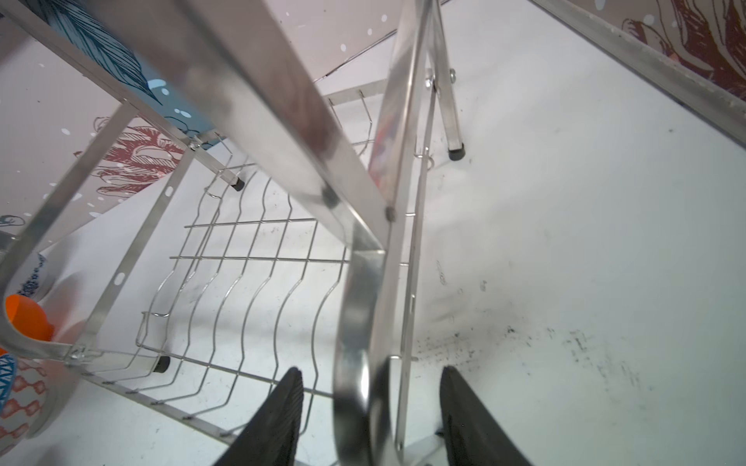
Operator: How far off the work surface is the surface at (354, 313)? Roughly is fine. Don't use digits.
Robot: fourteen centimetres
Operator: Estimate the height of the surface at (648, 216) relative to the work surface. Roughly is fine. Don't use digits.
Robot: zero centimetres
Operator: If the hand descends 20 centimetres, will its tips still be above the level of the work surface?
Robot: no
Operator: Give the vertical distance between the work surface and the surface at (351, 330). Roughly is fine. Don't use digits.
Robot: fourteen centimetres
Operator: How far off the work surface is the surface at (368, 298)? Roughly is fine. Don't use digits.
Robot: fourteen centimetres
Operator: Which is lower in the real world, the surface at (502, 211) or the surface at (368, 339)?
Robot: the surface at (502, 211)
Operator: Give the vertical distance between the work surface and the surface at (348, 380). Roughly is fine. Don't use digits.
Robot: fourteen centimetres
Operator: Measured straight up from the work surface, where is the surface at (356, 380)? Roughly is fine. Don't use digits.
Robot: fourteen centimetres
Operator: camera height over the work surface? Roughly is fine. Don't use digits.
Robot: twenty-two centimetres
